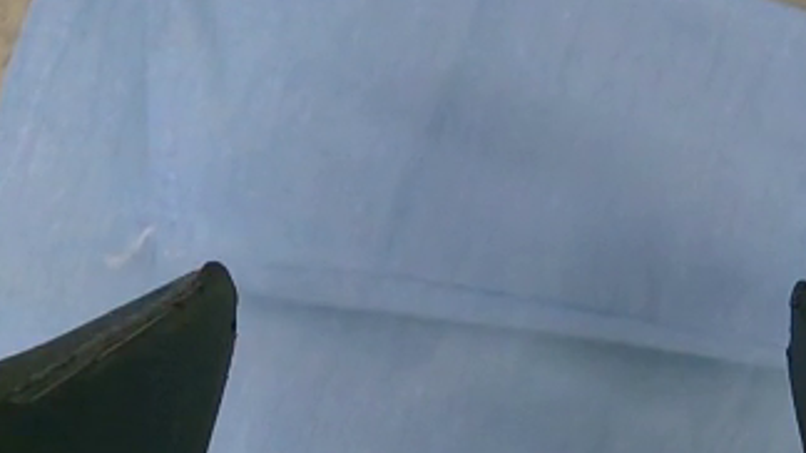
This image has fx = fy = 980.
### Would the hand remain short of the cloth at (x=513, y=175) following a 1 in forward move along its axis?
yep

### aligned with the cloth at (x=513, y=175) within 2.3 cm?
nope

